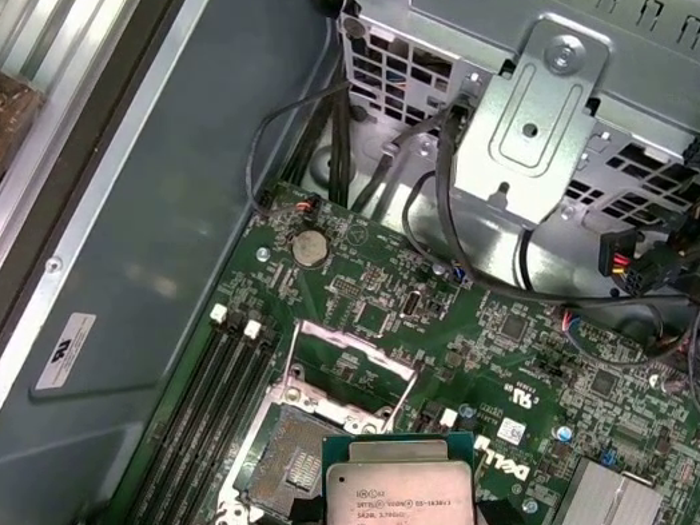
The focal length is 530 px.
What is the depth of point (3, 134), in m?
0.33
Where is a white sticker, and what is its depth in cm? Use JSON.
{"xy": [67, 349], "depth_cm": 19.0}
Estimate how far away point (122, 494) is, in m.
0.29
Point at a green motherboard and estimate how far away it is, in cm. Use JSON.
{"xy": [545, 412], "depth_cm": 29.4}
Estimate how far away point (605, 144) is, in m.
0.24
